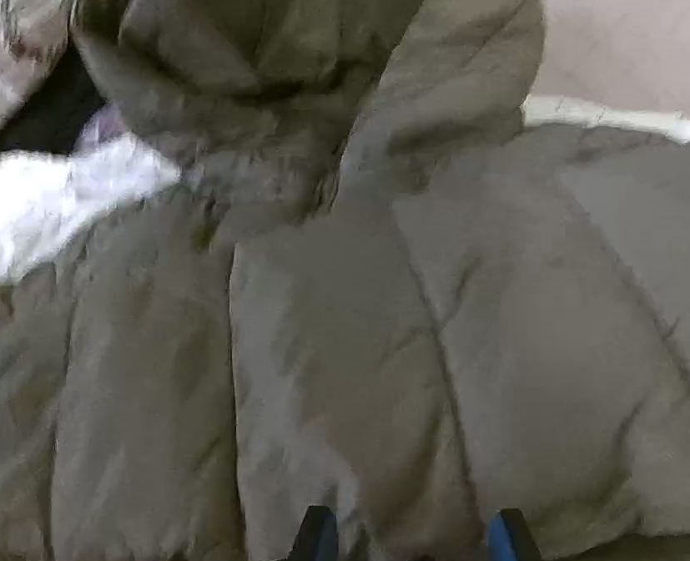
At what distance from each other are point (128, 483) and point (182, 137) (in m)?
0.27

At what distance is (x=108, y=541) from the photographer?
0.14m

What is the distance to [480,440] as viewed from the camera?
0.14 m

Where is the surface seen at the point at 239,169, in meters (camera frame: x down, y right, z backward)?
(-0.075, -0.070, -0.332)

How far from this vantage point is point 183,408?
166 millimetres

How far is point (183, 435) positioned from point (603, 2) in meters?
0.41

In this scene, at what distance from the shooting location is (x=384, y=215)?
9.49 inches

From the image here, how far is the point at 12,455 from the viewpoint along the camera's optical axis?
6.31 inches

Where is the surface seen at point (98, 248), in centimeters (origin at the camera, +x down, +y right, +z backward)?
(-2.9, -16.9, -32.5)

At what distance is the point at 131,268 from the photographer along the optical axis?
285mm

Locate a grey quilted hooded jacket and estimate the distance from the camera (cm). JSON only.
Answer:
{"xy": [504, 330], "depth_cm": 16.1}

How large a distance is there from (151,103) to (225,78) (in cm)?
5.6

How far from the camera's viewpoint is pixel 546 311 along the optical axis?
163 millimetres

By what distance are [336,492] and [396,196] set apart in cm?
16.9

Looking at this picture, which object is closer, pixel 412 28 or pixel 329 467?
pixel 329 467

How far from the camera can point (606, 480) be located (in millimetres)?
118

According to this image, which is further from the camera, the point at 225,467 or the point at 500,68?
the point at 500,68

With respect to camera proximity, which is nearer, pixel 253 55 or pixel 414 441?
pixel 414 441
